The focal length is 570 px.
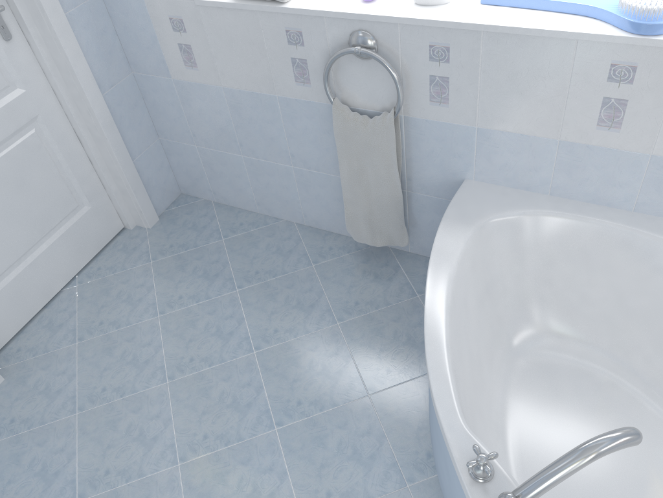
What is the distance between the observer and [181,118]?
8.19 feet

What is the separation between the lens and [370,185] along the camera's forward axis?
7.06 ft

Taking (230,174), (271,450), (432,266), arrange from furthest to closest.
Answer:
1. (230,174)
2. (271,450)
3. (432,266)

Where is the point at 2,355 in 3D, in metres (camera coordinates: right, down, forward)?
(-1.32, 0.43, 2.30)

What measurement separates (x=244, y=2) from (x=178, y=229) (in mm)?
1155

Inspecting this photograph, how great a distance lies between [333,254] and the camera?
2.46 metres

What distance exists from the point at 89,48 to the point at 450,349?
176 cm

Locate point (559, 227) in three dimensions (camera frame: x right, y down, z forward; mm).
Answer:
(734, -70, 1852)

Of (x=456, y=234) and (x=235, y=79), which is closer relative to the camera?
(x=456, y=234)

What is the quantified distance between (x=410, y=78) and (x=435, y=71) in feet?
0.30

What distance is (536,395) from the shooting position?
1.87 metres

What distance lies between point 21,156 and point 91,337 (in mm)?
751

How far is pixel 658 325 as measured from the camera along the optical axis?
5.80 ft

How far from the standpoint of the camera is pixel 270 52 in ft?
6.63

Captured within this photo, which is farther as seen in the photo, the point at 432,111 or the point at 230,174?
the point at 230,174

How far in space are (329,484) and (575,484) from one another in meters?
0.72

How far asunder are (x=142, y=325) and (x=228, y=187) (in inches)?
29.8

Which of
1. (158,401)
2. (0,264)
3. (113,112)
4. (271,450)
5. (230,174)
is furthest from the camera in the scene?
(230,174)

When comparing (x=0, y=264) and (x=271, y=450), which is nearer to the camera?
(x=271, y=450)

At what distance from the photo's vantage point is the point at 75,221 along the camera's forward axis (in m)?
2.49

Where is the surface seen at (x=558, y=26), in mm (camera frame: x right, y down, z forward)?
(607, -595, 1536)

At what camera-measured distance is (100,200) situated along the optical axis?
2591mm

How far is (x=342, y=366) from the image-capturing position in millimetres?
2062
